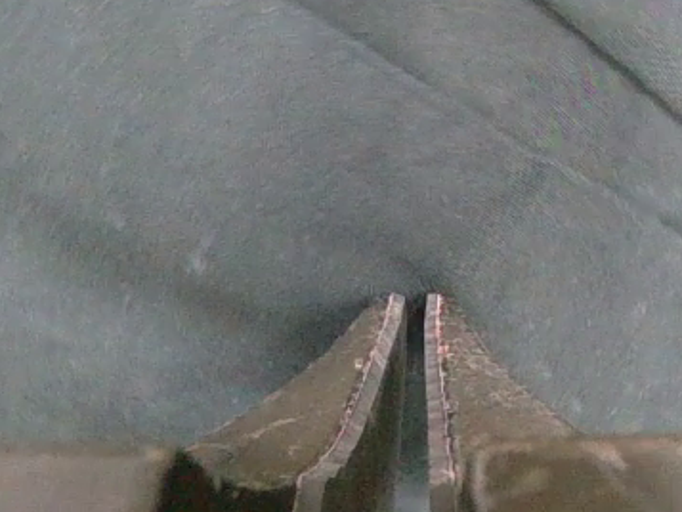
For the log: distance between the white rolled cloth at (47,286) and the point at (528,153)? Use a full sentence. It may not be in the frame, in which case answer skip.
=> skip
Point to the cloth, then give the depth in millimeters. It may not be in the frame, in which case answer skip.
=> (440,25), 134 mm
